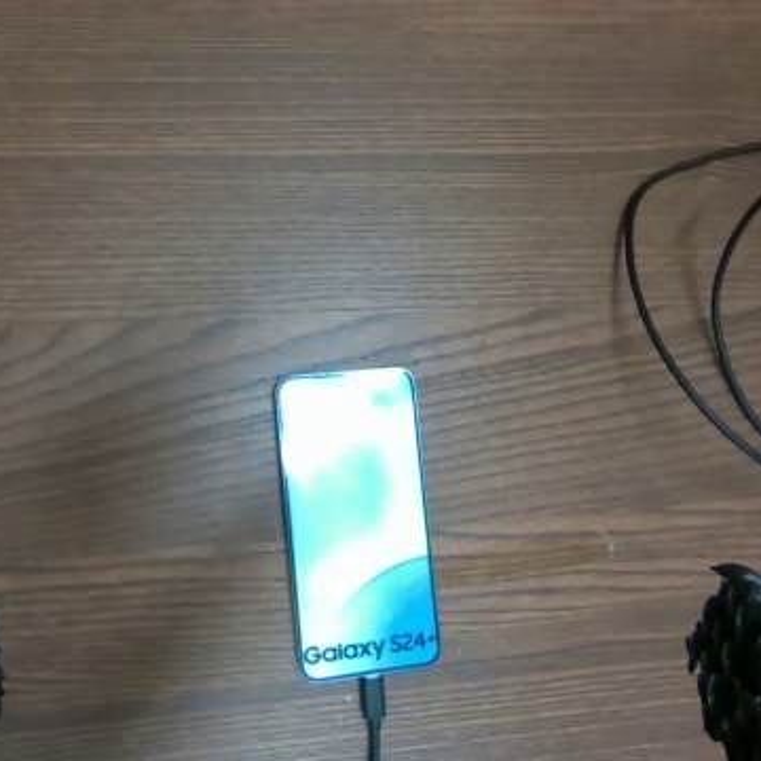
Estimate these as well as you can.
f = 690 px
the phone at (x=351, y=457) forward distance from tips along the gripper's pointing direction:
23.9 centimeters
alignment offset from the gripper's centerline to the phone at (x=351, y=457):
1.3 centimeters to the right / 12.4 centimeters down
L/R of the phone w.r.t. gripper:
right
